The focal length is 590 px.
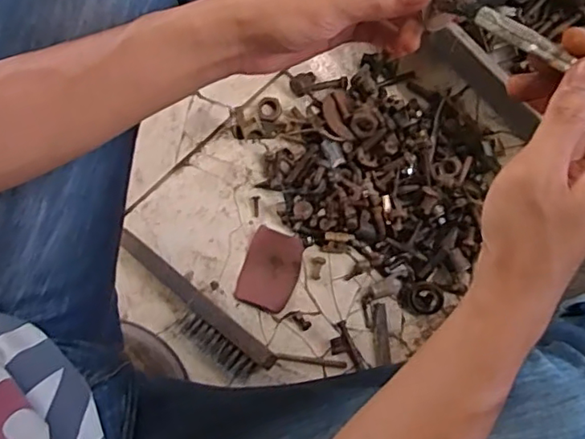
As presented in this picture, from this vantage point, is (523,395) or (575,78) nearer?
(575,78)

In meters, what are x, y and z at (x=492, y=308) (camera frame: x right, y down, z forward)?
(0.101, 0.045, 0.296)

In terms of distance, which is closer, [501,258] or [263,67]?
[501,258]

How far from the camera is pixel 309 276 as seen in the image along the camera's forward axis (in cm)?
75.8

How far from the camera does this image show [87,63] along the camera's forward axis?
344 mm

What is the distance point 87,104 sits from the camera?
1.137 feet

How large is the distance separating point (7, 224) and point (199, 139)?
0.40 meters

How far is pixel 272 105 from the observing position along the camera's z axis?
79.9cm

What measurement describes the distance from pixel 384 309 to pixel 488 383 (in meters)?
0.46

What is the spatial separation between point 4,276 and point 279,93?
1.556 ft

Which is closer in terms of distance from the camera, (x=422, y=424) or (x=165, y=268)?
(x=422, y=424)

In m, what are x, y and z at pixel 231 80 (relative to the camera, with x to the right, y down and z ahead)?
(-0.084, -0.191, 0.803)

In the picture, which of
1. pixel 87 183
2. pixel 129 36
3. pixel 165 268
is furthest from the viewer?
pixel 165 268

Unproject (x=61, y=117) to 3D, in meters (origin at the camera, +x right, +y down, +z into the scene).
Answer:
(-0.136, -0.060, 0.344)

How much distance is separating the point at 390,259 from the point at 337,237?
0.08 metres

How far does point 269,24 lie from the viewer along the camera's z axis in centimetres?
33.3

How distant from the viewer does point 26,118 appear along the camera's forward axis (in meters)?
0.34

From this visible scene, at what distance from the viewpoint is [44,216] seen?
16.64 inches

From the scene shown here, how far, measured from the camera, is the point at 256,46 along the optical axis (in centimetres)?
34.8

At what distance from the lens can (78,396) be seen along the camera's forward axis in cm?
41.9

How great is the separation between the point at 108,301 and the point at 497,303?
1.187 ft

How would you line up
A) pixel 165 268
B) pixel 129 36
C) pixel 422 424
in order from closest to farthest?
pixel 422 424
pixel 129 36
pixel 165 268

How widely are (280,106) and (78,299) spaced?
1.362 feet
